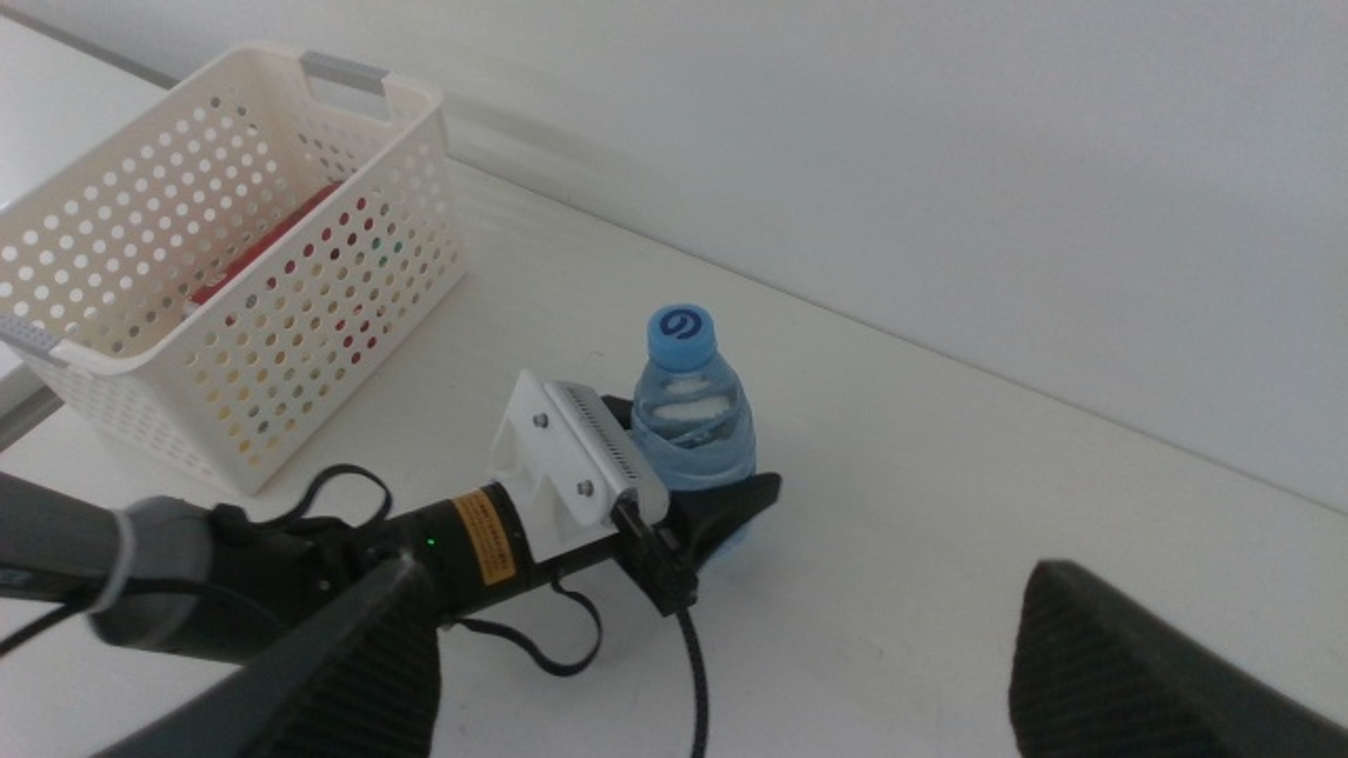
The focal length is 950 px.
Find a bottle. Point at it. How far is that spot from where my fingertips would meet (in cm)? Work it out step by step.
Where the fingertips would meet: pixel (726, 630), depth ≈ 11.9 cm
Bottle: pixel (689, 403), depth ≈ 44.9 cm
Forward = object depth - fingertip depth = 44.9 - 11.9 = 33.0 cm
Right of the fingertips ≈ 0.1 cm
Down from the fingertips ≈ -1.9 cm
Total distance = √(forward² + right² + down²) = √(33.0² + 0.1² + (-1.9)²) = 33.1 cm
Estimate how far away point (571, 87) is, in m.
0.666
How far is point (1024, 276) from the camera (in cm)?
55.7
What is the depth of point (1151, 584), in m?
0.531
